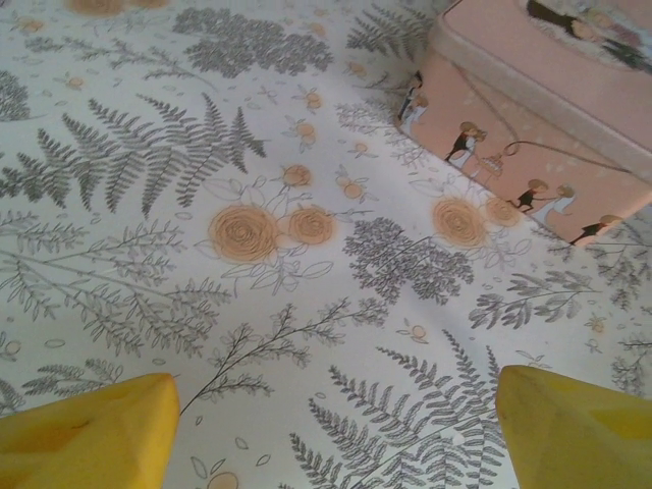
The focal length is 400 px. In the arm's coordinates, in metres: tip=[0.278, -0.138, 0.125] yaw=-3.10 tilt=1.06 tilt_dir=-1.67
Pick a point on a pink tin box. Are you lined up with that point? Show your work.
Pink tin box: at (551, 131)
Where the gripper would land if lowered straight down: (281, 448)
Offset right in the picture ≈ 0.149 m
Offset up in the picture ≈ 0.171 m
Picture right, in the arm's axes = (cos(yaw), sin(yaw)) = (cos(-3.10), sin(-3.10)) = (-0.999, -0.042)
Picture up, in the arm's axes = (-sin(yaw), cos(yaw)) = (0.042, -0.999)
Move = offset right × picture right + offset up × picture up = 0.149 × (-0.999, -0.042) + 0.171 × (0.042, -0.999) = (-0.142, -0.177) m
Goal = tip + move = (0.278, -0.138) + (-0.142, -0.177) = (0.136, -0.315) m
Distance to move = √((-0.142)² + (-0.177)²) = 0.227 m
Lined up (within 0.02 m)? 0.227 ≥ 0.02, so no
